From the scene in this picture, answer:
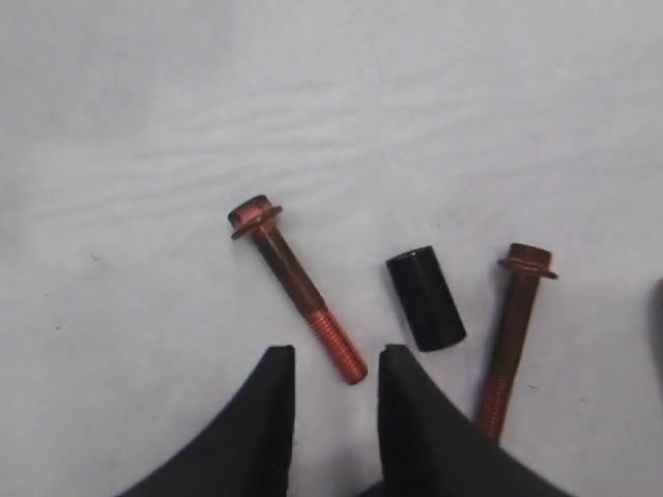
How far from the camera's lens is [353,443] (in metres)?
0.178

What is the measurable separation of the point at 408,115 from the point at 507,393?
10.4 centimetres

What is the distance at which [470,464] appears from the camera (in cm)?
6.8

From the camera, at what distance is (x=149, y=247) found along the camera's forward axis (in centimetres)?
17.8

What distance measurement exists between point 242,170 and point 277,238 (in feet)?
0.095

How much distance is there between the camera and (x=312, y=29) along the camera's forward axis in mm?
189

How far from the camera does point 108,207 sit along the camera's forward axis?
178mm

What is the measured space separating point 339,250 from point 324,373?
4.4 cm

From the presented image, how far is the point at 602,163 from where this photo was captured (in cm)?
19.1

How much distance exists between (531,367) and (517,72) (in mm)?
109

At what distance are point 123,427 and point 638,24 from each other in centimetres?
24.0

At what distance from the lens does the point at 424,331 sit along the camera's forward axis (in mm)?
168

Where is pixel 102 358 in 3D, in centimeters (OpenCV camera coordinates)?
(-8.0, 4.5, 17.4)

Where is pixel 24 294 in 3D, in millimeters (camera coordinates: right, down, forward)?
(-106, 23, 174)

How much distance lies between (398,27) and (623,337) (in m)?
0.141

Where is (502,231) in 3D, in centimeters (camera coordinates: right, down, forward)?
(6.1, 0.2, 18.7)

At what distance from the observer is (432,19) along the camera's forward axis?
0.631 ft

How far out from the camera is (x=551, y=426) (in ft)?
0.601
